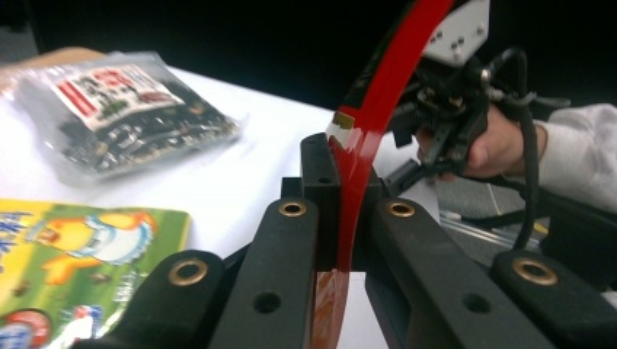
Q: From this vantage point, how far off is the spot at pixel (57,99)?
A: About 33.6 cm from the camera.
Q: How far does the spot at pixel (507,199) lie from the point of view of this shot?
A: It's 167.1 cm away.
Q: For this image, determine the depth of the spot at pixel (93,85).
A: About 35.6 cm.
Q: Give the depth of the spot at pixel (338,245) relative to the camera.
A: About 8.7 cm from the camera.
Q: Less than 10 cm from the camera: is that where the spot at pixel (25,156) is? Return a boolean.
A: False
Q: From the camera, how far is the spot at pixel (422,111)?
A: The spot at pixel (422,111) sits about 29.8 cm away.
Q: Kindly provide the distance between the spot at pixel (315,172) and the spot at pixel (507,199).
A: I get 190.4 cm.
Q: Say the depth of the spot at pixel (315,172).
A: About 9.1 cm from the camera.
